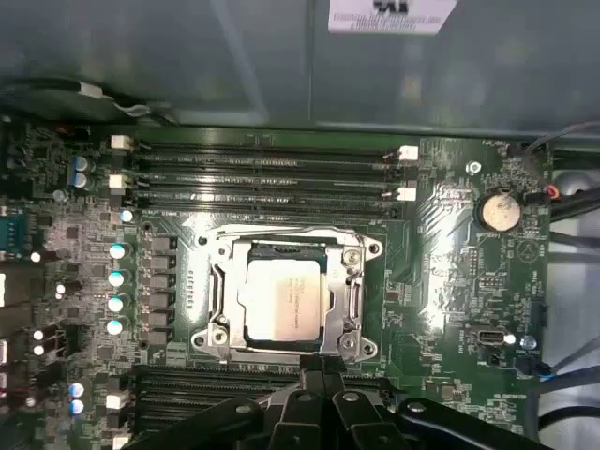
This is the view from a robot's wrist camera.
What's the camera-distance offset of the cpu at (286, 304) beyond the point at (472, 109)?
It's 3.5 cm farther away.

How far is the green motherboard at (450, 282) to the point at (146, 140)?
About 19.0 cm apart.

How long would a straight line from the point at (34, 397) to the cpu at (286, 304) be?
The distance is about 14.9 cm.

